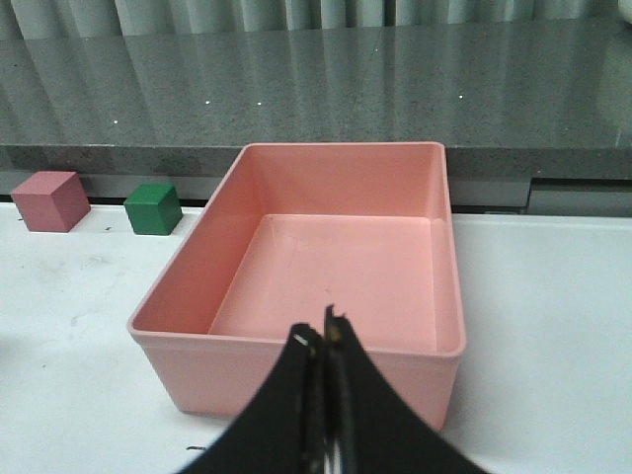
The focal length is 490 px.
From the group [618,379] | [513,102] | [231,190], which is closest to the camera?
[618,379]

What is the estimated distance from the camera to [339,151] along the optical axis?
57.9cm

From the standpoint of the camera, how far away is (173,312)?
16.28 inches

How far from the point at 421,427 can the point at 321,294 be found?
1.447ft

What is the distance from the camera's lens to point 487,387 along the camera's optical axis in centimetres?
40.8

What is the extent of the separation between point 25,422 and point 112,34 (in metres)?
1.13

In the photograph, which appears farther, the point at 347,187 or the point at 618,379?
the point at 347,187

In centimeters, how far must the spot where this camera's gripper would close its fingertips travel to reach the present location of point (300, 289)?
40.5

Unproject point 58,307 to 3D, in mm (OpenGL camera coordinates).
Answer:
(-277, -90, -535)

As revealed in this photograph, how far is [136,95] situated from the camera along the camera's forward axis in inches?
32.21

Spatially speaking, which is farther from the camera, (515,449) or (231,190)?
(231,190)

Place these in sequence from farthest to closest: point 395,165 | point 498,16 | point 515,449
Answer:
point 498,16 > point 395,165 > point 515,449

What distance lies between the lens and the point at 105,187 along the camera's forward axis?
2.291 feet

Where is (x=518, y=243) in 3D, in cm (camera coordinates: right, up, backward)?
(23.7, -2.1, -56.3)

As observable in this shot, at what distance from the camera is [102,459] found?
0.38m

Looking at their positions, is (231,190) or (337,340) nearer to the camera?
(337,340)

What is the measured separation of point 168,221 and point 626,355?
0.52 m

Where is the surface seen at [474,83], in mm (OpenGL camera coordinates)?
(246, 216, -745)

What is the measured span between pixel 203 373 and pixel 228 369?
0.02 m

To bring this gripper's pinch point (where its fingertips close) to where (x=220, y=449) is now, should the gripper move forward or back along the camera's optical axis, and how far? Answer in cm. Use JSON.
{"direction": "back", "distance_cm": 4.9}

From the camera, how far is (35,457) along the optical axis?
1.271 feet

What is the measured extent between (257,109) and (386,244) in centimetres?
30.2

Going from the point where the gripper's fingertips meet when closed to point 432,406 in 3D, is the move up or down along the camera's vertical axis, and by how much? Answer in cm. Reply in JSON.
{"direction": "down", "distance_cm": 9.6}

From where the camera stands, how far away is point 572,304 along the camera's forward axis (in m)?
0.48

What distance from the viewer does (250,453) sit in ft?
0.22

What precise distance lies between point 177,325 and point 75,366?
4.89 inches

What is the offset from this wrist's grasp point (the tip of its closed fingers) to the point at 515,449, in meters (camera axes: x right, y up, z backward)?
(0.147, -0.133, -0.246)
